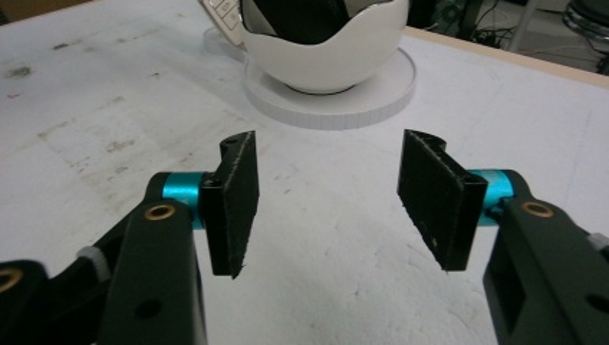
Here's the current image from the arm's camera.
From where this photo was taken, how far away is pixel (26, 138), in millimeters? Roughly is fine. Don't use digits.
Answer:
two hundred sixty millimetres
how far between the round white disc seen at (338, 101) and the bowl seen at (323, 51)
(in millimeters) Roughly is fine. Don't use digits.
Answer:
fifty-six millimetres
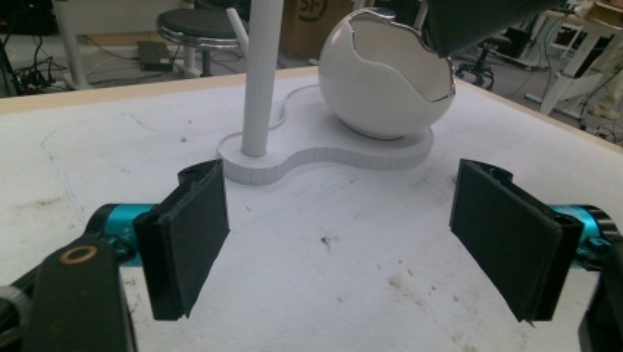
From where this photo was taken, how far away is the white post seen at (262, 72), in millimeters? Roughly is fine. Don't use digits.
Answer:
two hundred eighteen millimetres
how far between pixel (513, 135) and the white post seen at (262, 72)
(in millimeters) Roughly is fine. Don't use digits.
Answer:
three hundred seventy-five millimetres
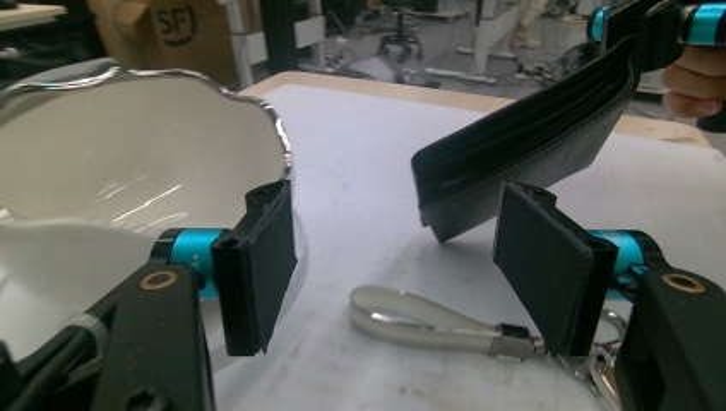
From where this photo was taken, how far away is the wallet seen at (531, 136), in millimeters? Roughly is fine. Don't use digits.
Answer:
one hundred sixty-seven millimetres
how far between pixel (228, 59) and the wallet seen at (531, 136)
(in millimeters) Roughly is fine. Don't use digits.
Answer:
two thousand six hundred forty-nine millimetres
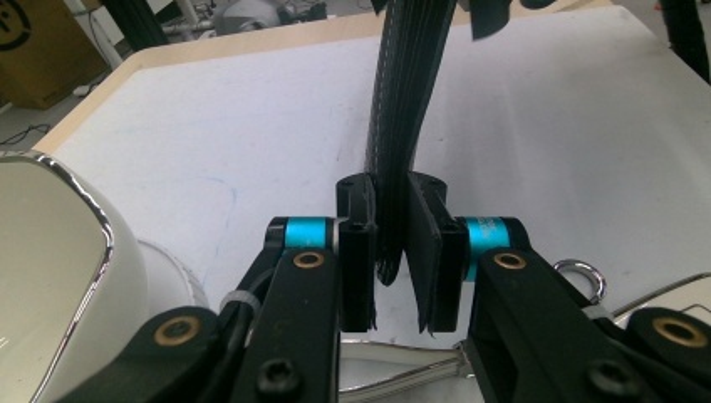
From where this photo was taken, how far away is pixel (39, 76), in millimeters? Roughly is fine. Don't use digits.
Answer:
one thousand eight hundred eighty-seven millimetres
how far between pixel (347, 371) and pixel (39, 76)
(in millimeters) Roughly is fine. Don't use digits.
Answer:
two thousand five hundred two millimetres
